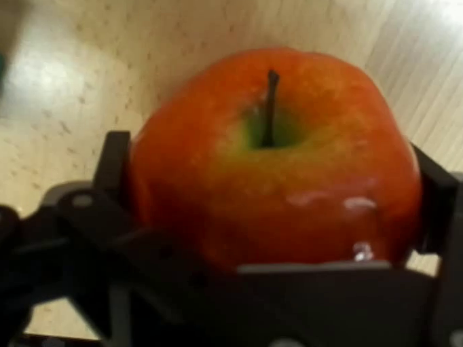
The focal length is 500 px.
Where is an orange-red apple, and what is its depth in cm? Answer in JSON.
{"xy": [277, 183], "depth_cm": 11.3}
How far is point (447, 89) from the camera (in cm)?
19.0
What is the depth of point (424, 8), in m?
0.173
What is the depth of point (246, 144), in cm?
12.5
